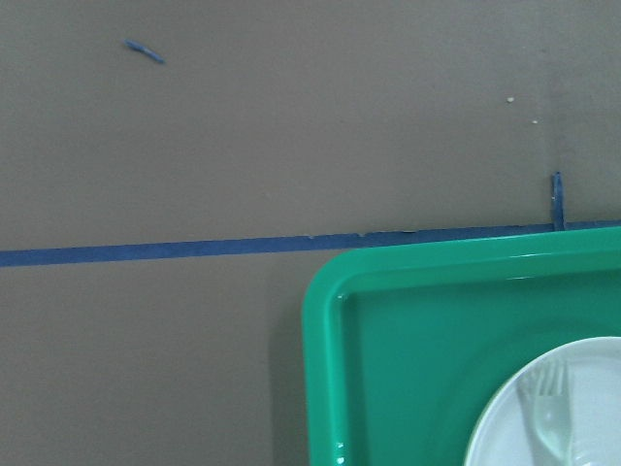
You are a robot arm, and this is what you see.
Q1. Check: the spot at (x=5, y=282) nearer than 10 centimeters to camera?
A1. no

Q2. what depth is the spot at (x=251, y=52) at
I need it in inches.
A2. 12.2 inches

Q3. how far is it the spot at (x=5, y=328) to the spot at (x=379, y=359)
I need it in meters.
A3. 0.230 meters

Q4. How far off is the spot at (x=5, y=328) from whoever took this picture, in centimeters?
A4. 27.3 centimeters

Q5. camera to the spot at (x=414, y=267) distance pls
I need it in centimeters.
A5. 26.1 centimeters

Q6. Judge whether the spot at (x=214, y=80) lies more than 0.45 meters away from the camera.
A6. no

